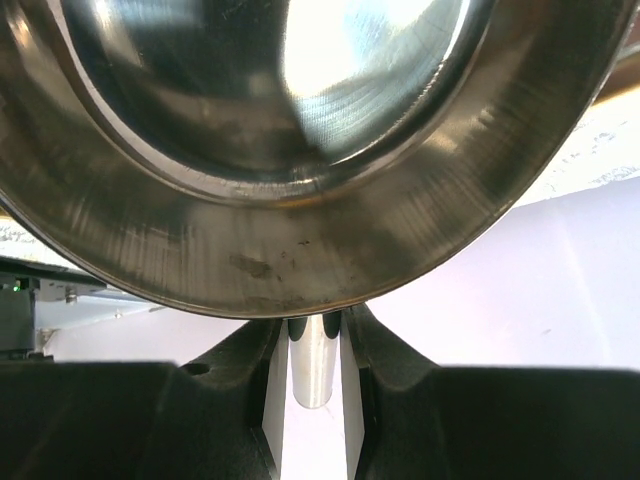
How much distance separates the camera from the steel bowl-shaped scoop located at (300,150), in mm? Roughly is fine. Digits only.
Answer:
117
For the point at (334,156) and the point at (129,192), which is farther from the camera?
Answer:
point at (334,156)
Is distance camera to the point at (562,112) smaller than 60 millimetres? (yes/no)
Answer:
No.
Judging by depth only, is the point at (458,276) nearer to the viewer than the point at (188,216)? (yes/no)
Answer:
No.
